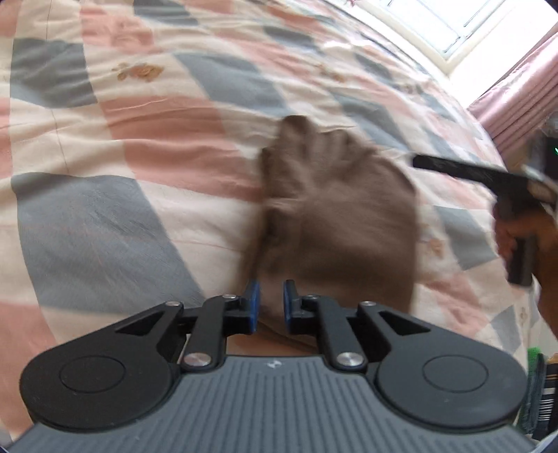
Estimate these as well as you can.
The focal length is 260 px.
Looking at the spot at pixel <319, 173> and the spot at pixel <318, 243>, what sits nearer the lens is the spot at pixel <318, 243>.
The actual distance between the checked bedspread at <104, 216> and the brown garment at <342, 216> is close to 205 mm.
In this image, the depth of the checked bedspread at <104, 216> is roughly 181 mm.
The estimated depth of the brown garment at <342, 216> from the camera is 230 mm.
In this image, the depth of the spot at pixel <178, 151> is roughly 251 mm.
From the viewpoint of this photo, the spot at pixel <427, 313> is 290 mm away.
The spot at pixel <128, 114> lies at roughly 239 mm from the camera.
